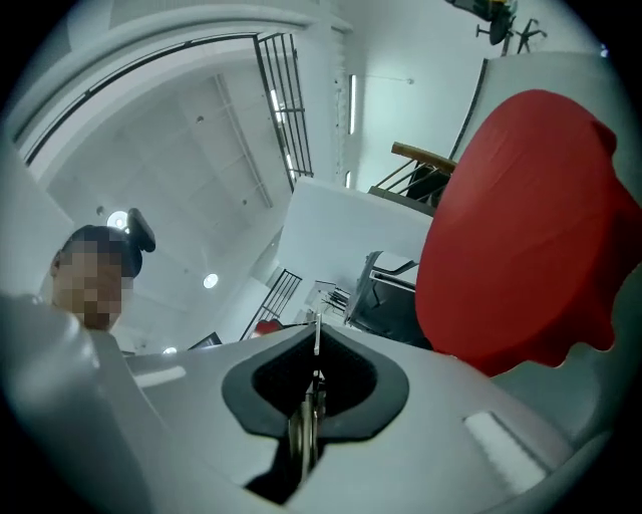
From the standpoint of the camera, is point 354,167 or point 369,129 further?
point 354,167

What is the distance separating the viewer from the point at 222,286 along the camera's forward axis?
530.3 cm

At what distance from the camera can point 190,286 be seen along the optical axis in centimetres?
439.5

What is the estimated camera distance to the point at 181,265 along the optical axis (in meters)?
3.966

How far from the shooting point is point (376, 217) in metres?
1.393

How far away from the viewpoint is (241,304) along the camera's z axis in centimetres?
523.5

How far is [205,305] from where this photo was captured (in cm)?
484.4

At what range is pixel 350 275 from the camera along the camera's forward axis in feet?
8.704

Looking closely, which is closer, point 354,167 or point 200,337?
point 354,167

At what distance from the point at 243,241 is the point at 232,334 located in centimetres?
377.9

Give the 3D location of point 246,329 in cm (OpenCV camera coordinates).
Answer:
(-271.9, 279.4, 476.2)

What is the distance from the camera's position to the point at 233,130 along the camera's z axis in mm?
3684

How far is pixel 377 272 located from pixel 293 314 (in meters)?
4.318

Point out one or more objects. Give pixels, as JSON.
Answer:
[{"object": "metal strip", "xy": [316, 337]}]

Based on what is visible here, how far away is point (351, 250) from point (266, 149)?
18.129ft

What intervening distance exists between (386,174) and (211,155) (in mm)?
5142

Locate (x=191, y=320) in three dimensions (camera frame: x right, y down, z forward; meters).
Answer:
(-4.939, 2.596, 4.371)

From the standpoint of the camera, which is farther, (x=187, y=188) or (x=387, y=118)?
(x=187, y=188)
